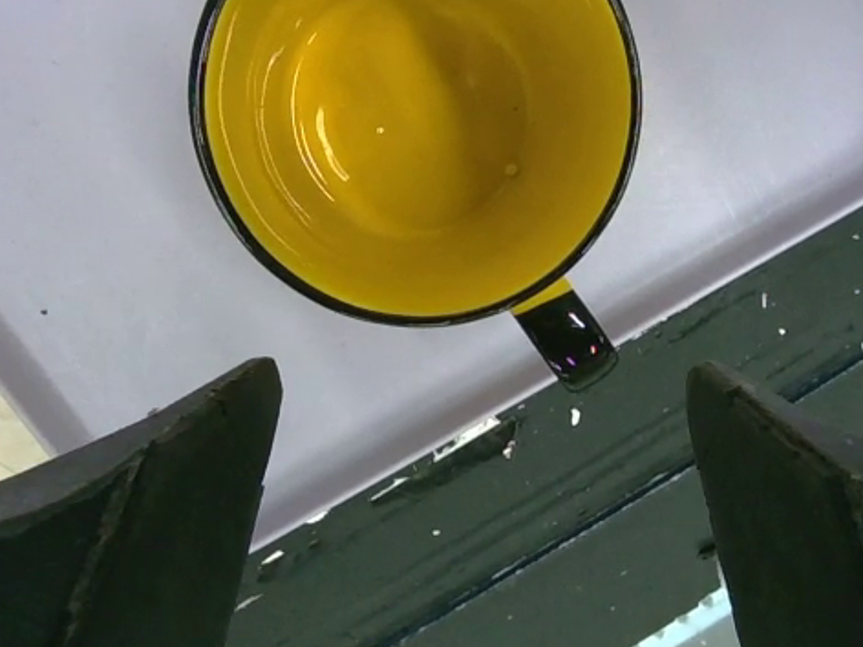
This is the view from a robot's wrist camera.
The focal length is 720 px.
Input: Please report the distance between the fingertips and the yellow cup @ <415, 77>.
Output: Measured at the fingertips, my distance to the yellow cup @ <415, 77> is 106 millimeters.
